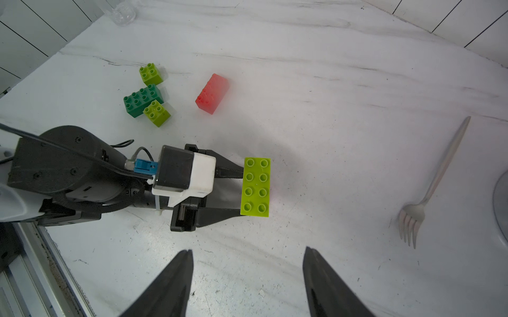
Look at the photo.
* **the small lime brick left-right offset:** left 16.4 cm
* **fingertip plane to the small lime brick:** 25.7 cm
